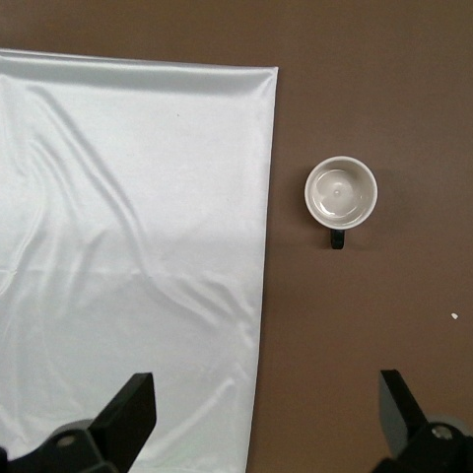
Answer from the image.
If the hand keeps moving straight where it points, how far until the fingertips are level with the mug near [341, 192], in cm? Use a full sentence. Moving straight along its axis, the tool tip reaches the level of the mug near [341, 192] after 42.3 centimetres.
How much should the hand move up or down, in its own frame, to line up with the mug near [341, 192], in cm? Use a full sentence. To line the gripper up with the mug near [341, 192] in its own frame, it must move 8.0 centimetres up.
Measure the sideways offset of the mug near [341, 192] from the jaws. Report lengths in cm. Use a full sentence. The left-right offset of the mug near [341, 192] with respect to the end effector is 8.8 centimetres to the right.
